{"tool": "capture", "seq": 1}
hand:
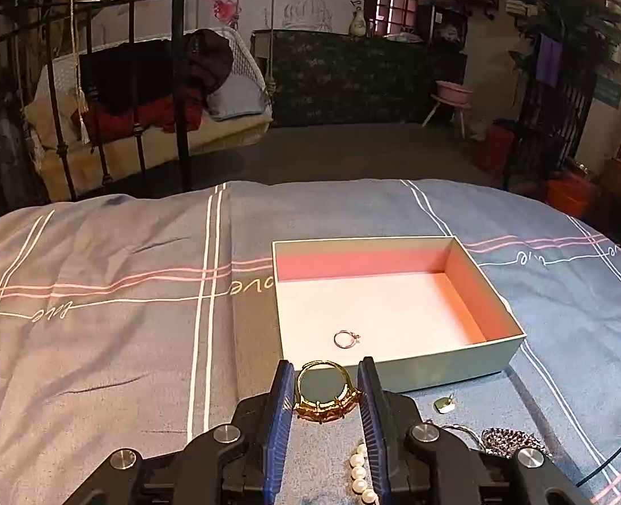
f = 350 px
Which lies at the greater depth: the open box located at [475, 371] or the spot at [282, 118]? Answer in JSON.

{"answer": "spot at [282, 118]"}

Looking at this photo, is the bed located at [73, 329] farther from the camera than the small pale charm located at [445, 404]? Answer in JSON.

{"answer": true}

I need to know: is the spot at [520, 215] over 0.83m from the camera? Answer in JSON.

{"answer": false}

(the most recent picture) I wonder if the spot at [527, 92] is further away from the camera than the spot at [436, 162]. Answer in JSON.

{"answer": false}

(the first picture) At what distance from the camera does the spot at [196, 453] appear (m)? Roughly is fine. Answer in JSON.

{"answer_m": 0.07}

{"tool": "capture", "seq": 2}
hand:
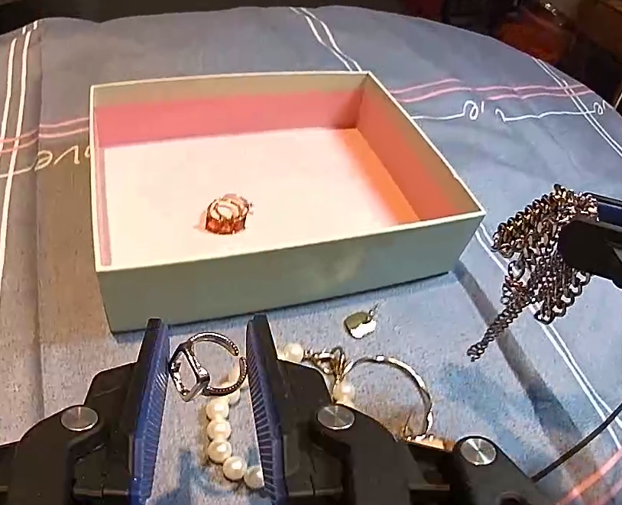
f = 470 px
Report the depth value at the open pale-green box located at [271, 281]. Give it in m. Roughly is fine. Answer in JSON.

{"answer_m": 0.22}

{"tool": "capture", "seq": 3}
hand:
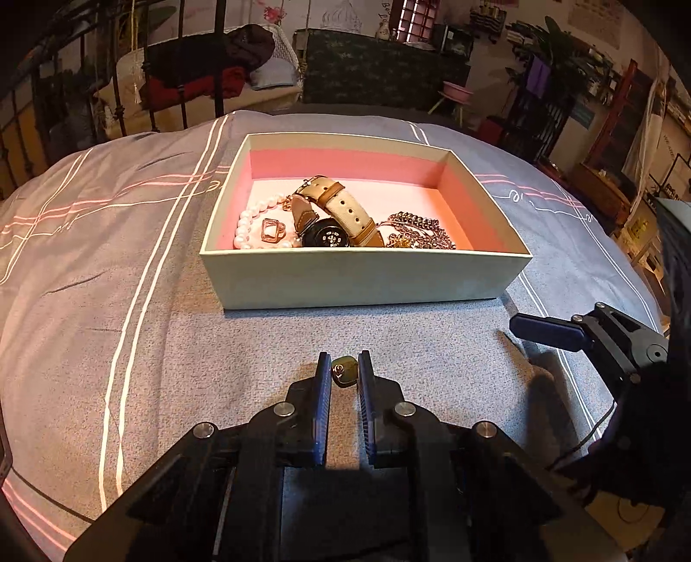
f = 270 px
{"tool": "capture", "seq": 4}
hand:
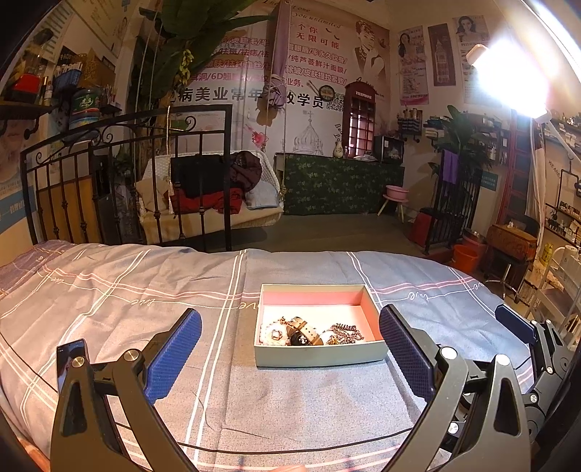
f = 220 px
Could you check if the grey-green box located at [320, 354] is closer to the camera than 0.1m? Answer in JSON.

{"answer": false}

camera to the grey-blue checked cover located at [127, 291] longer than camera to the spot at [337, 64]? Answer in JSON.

{"answer": false}

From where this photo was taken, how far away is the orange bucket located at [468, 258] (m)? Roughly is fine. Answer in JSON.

{"answer_m": 1.62}

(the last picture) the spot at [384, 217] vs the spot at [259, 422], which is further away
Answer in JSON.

{"answer": "spot at [384, 217]"}

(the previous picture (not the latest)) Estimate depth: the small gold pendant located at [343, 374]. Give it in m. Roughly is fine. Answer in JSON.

{"answer_m": 0.13}

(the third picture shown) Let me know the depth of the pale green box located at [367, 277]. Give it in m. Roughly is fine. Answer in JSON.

{"answer_m": 0.14}

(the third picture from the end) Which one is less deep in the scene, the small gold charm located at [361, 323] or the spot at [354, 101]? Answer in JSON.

{"answer": "small gold charm located at [361, 323]"}

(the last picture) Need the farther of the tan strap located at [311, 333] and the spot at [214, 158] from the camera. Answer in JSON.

{"answer": "spot at [214, 158]"}

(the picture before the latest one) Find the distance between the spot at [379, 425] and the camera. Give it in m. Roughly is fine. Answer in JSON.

{"answer_m": 0.07}

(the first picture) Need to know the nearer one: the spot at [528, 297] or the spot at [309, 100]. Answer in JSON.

{"answer": "spot at [528, 297]"}

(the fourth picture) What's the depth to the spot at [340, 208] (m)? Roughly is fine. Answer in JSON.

{"answer_m": 2.86}

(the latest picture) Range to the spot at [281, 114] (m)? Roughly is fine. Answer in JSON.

{"answer_m": 2.54}

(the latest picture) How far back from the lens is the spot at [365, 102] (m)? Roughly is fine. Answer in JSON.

{"answer_m": 2.75}

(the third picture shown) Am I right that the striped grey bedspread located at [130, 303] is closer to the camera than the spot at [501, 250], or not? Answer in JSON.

{"answer": true}

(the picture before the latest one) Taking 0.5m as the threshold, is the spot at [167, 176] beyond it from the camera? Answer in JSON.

{"answer": false}

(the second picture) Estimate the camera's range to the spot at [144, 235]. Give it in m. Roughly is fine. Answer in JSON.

{"answer_m": 0.25}

